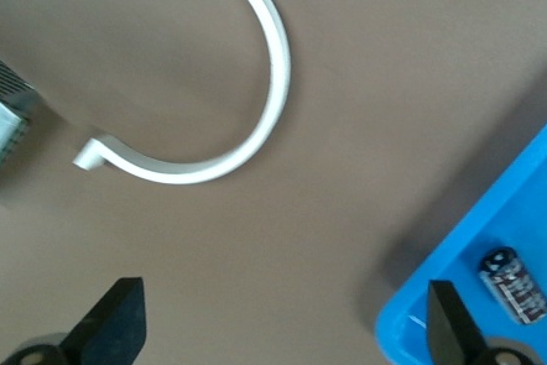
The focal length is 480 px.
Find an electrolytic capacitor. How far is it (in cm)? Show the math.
Location: (505, 276)
Edges: (496, 298), (530, 275)
Size in the image = sqrt((530 - 496)^2 + (298 - 275)^2) = 41 px
True size: about 2.7 cm
Depth = focal length * true size / size in the image = 480 * 2.7 / 41 = 31.6 cm
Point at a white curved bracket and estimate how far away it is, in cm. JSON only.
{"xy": [104, 149], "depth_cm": 33.3}
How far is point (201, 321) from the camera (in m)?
0.391
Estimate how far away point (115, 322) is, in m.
0.128
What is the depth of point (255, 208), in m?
0.359
